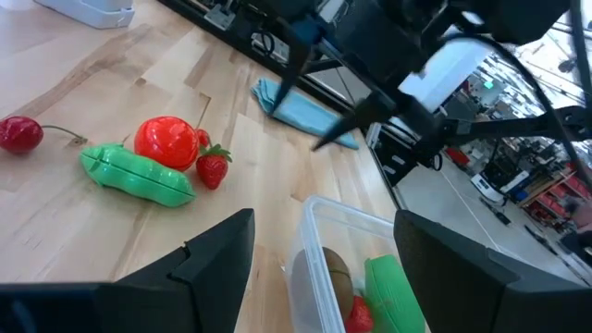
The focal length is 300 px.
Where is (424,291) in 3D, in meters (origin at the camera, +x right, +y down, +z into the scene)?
(0.036, 0.035, 0.086)

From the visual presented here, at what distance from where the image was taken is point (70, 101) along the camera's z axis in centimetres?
29.5

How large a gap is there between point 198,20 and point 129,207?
1.876 feet

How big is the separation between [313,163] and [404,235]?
0.41 m

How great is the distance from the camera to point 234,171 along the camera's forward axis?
0.36m

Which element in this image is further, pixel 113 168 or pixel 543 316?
pixel 113 168

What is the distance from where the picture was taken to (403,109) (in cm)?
26.8

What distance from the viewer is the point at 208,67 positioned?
0.54 m

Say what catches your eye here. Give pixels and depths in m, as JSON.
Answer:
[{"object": "pea pod", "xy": [137, 174], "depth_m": 0.233}, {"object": "cherry", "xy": [19, 134], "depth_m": 0.214}, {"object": "strawberry", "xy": [212, 170], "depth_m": 0.303}, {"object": "tomato", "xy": [166, 141], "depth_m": 0.263}]

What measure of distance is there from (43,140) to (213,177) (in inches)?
5.58

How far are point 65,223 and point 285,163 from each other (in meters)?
0.28

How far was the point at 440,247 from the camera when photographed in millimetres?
77

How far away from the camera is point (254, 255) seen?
28.4 centimetres

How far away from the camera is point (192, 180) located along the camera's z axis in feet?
1.00

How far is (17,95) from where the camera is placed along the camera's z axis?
0.26 metres

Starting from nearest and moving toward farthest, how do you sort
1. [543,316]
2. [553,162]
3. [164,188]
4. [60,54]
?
1. [543,316]
2. [164,188]
3. [60,54]
4. [553,162]

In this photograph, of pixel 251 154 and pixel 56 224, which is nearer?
pixel 56 224

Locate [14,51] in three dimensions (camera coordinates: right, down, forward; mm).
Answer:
(-289, -120, 302)
